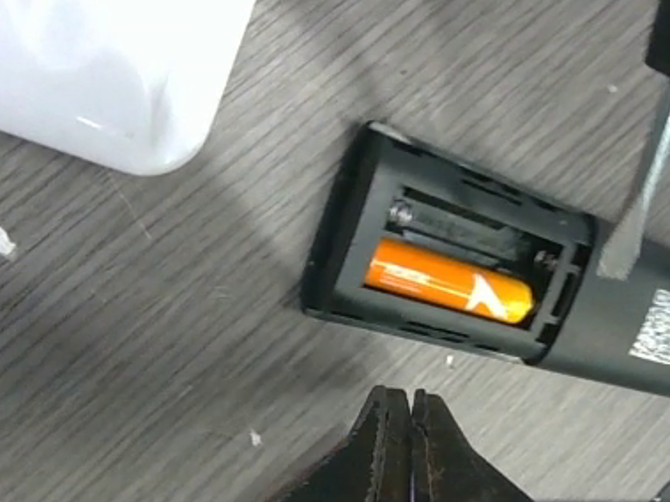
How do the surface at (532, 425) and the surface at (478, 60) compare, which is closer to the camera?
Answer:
The surface at (478, 60).
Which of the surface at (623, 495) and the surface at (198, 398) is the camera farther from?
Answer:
The surface at (623, 495).
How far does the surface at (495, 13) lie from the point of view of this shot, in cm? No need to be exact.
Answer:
Around 15 cm.
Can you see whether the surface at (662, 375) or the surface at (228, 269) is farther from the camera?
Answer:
The surface at (662, 375).
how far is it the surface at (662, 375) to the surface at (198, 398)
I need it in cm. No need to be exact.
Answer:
Around 12 cm.
